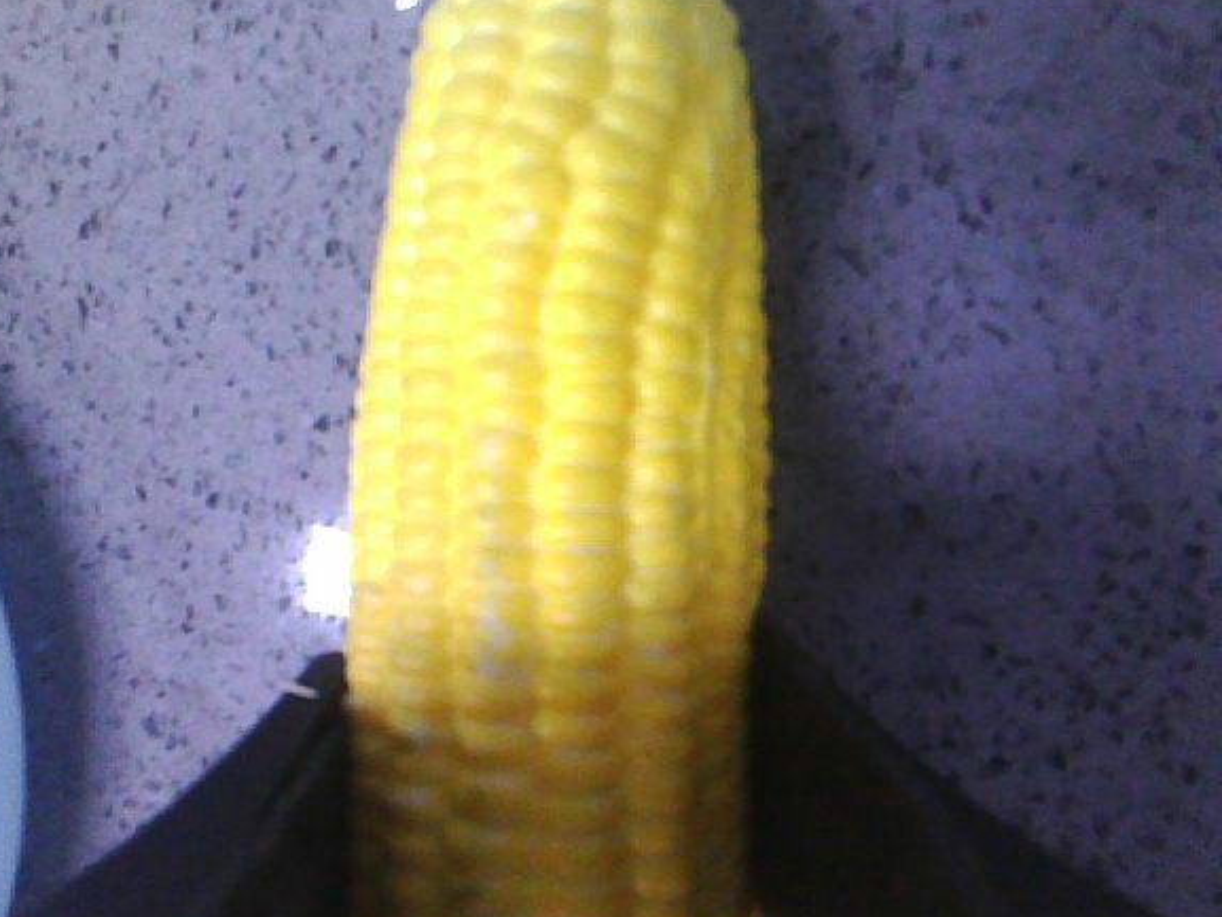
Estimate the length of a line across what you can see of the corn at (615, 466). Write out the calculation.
Real size ≈ 4.3 cm
Opposite edges: (354, 463), (767, 469)
Size in pixels = sqrt((767 - 354)^2 + (469 - 463)^2) = 413 px
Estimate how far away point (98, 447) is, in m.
0.171
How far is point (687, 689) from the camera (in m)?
0.097
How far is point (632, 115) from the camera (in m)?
0.102
